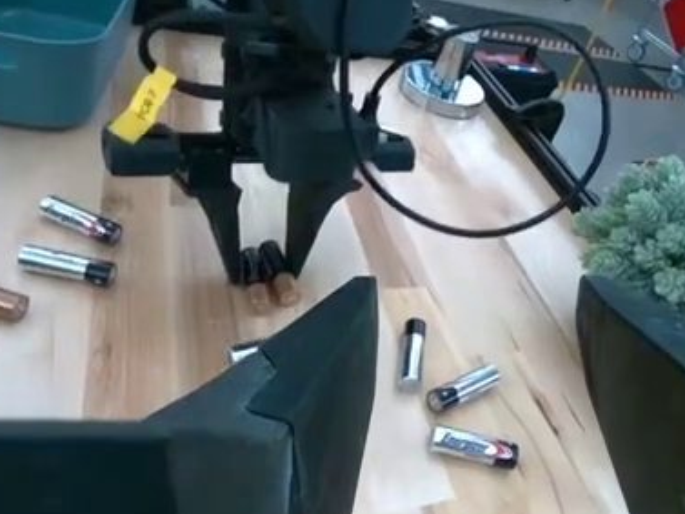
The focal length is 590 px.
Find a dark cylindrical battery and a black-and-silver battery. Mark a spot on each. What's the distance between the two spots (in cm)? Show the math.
Dark cylindrical battery: pixel (73, 217), depth: about 36.1 cm
Black-and-silver battery: pixel (49, 262), depth: about 33.1 cm
Offset across the image: about 2.5 cm
Depth offset = 36.1 - 33.1 = 3.0 cm
Distance = sqrt(offset across the image^2 + depth offset^2) = sqrt(2.5^2 + 3.0^2) = 3.9 cm
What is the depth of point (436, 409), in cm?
33.8
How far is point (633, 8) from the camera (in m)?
4.685
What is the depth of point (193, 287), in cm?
35.9
